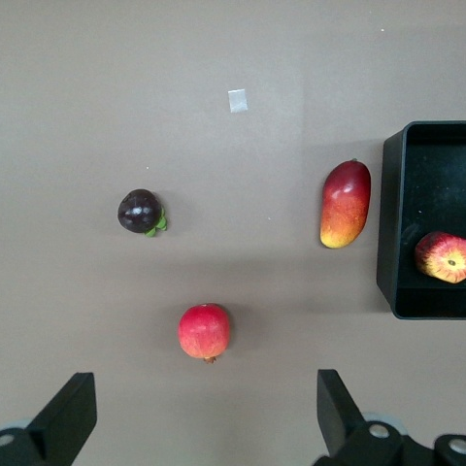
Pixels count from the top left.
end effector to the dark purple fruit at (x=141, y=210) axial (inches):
14
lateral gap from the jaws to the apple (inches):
right: 11
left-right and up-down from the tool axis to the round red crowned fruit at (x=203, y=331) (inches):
left: 1, down: 4
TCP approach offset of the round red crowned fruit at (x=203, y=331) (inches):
14
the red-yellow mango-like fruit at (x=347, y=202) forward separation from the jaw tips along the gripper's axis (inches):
13
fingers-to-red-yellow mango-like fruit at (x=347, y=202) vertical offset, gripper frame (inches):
up: 3
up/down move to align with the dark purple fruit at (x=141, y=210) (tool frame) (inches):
up: 3
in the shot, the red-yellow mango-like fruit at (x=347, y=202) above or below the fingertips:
above
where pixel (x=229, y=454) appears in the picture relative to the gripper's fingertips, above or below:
below
